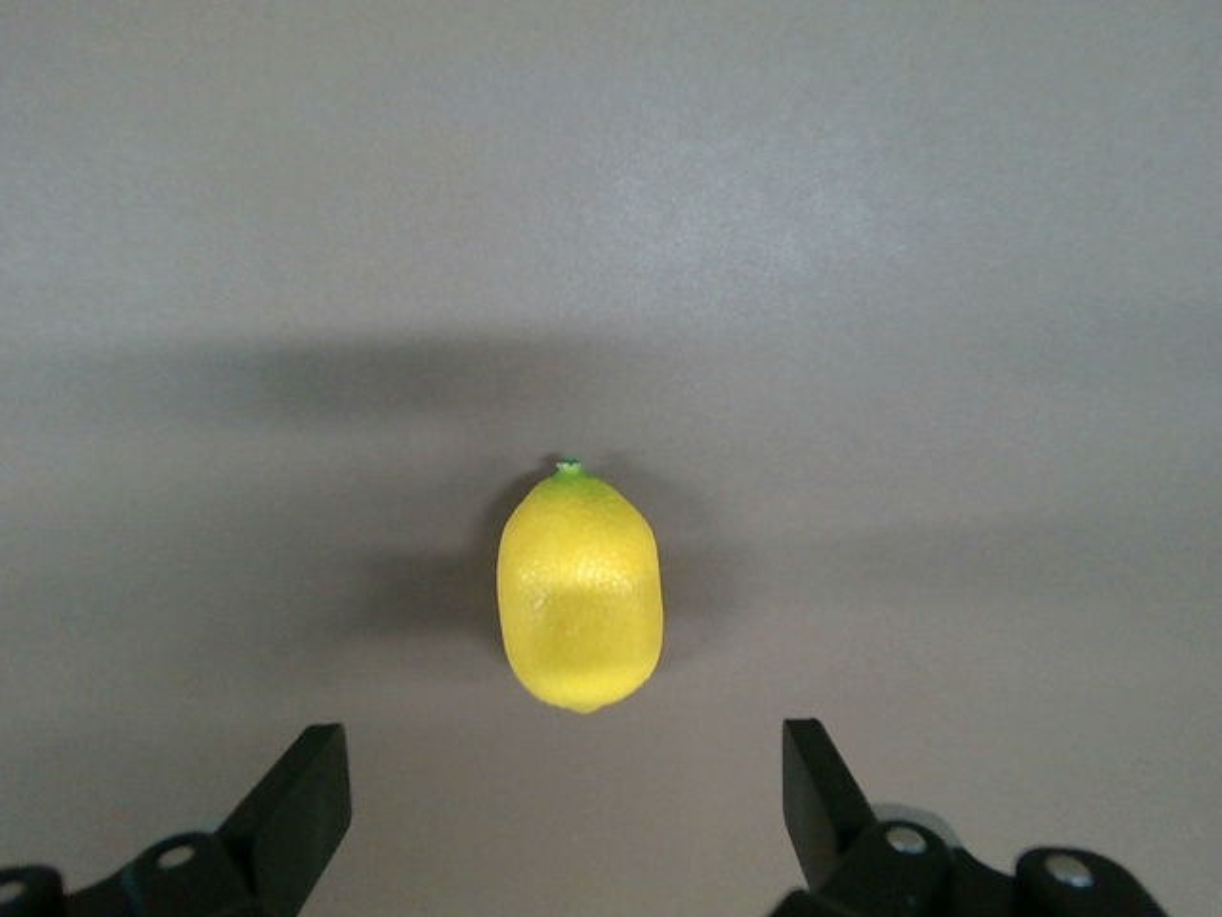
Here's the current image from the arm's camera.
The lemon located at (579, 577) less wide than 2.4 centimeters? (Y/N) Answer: N
